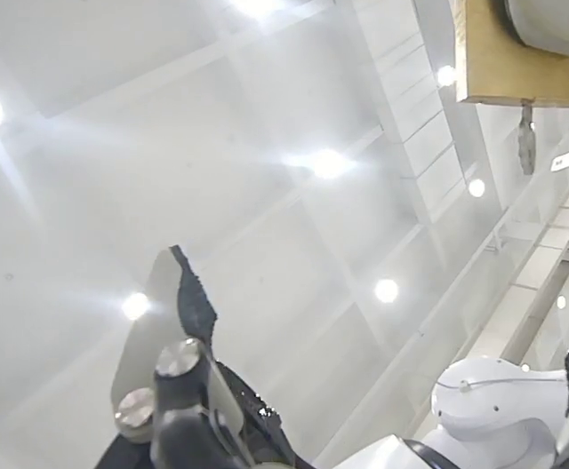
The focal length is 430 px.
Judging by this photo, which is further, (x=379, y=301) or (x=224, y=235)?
(x=379, y=301)

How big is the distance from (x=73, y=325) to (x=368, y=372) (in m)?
3.845

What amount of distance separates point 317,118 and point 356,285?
90.74 inches

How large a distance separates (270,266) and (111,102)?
93.21 inches

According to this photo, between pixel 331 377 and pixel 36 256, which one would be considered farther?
pixel 331 377

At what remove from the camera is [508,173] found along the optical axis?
6.806 m

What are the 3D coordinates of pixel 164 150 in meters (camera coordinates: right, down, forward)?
(-1.128, -0.855, 4.516)

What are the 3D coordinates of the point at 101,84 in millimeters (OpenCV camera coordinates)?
(-1614, -1371, 4171)

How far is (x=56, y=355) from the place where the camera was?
444.6 centimetres

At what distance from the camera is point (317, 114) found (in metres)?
5.244

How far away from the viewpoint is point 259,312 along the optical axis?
204.76 inches

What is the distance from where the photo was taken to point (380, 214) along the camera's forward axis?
5.937 m

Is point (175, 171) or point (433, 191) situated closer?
point (175, 171)

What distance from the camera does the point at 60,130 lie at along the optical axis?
4099 millimetres

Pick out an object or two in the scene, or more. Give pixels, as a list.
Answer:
- padlock [515,61]
- small silver key [526,135]

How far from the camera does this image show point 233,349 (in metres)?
5.079

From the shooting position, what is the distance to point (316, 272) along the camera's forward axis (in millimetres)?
5540

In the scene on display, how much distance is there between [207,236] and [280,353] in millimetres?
1736
